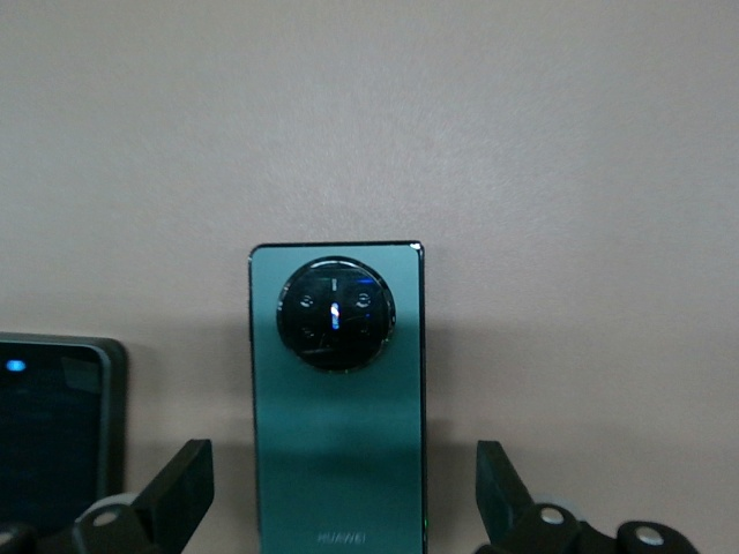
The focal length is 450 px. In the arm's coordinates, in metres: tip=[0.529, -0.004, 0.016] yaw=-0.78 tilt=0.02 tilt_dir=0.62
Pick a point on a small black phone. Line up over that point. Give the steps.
Small black phone: pixel (51, 423)
Where the gripper would land: (346, 441)
Offset right in the picture ~ -0.119 m
Offset up in the picture ~ 0.006 m
Picture right, in the arm's axes = (cos(yaw), sin(yaw)) = (cos(-0.78), sin(-0.78)) = (0.711, -0.703)
Picture up, in the arm's axes = (-sin(yaw), cos(yaw)) = (0.703, 0.711)
Move = offset right * picture right + offset up * picture up = -0.119 * (0.711, -0.703) + 0.006 * (0.703, 0.711) = (-0.080, 0.088) m
New position = tip + move = (0.529, -0.004) + (-0.080, 0.088) = (0.449, 0.084) m
Length of the move = sqrt((-0.080)**2 + 0.088**2) = 0.119 m
Lined up already (within 0.02 m)? 0.119 >= 0.02, so no
